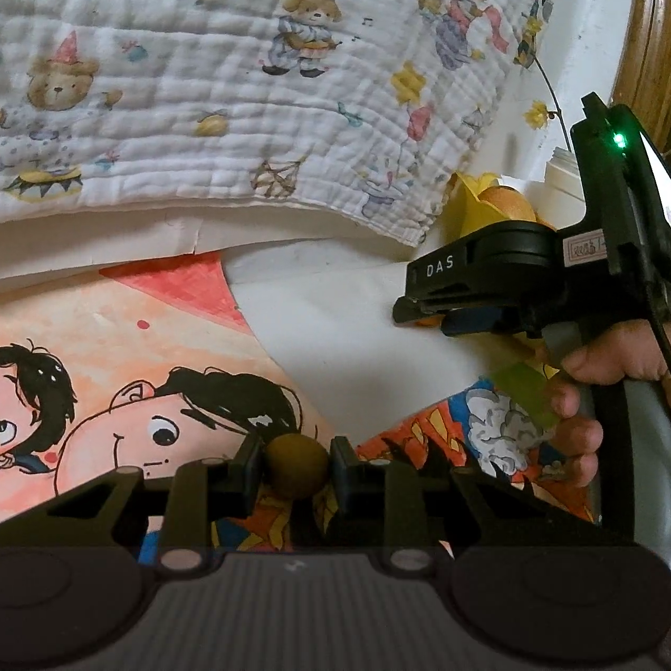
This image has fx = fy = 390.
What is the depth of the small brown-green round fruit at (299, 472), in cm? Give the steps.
True size ≈ 2.6 cm
Opposite edges: (292, 434), (304, 499)
Apparent size = √((304 − 292)² + (499 − 434)²) = 66 px
Distance from the camera = focal length × true size ÷ apparent size = 390 × 2.6 ÷ 66 = 15.4 cm
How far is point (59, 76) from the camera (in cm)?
11.1
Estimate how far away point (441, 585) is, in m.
0.050
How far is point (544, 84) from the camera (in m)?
0.294
